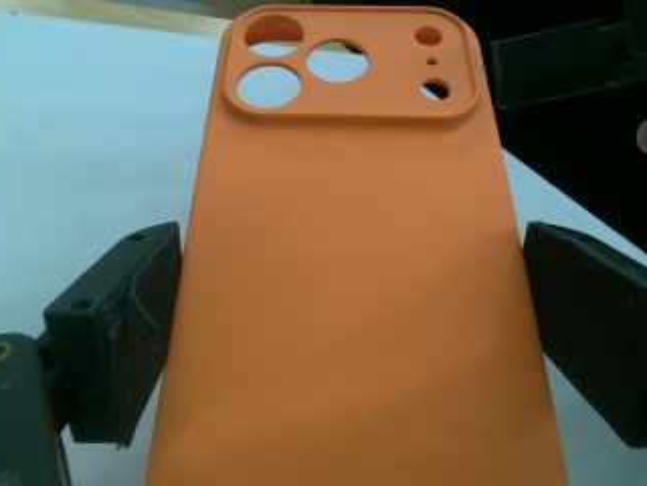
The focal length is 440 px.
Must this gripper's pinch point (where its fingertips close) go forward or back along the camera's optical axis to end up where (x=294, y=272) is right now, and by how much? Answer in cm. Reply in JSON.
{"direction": "back", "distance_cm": 3.1}

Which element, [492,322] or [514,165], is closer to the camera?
[492,322]

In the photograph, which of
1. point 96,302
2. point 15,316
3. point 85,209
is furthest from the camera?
point 85,209

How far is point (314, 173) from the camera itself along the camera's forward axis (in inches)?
3.60

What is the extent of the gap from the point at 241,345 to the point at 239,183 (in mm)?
34

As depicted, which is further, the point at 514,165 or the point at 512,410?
the point at 514,165

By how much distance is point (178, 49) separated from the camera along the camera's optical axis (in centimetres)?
33.5

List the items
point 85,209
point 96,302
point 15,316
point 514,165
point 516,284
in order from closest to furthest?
point 96,302, point 516,284, point 15,316, point 85,209, point 514,165

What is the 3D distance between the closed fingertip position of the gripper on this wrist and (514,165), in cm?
39.2

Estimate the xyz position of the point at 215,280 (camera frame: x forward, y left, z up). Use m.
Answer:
(0.081, 0.020, -0.007)

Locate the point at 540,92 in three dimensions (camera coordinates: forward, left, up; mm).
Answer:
(159, -78, 54)

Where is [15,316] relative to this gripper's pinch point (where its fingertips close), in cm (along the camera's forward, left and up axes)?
(2.5, 10.6, -1.8)

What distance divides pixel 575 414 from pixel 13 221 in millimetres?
260

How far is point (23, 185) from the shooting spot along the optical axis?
17.8 cm

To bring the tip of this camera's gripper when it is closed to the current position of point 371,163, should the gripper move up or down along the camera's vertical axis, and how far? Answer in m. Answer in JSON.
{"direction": "up", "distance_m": 0.023}

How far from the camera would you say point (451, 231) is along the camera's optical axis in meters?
0.086

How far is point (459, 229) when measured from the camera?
8.7 centimetres

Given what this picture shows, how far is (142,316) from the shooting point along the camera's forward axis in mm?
70

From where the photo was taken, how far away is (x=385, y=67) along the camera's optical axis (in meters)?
0.104

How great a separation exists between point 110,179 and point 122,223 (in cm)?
3.1

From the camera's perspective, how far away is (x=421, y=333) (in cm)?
7.8

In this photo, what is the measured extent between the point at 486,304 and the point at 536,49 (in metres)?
0.118

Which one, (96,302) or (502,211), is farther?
(502,211)

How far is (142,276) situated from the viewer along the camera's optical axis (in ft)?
0.230

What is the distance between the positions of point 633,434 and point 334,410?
4.6 centimetres

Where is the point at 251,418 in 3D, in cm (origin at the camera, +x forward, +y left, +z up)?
(7.1, 1.2, -2.9)

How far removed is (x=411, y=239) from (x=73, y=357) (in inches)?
2.39
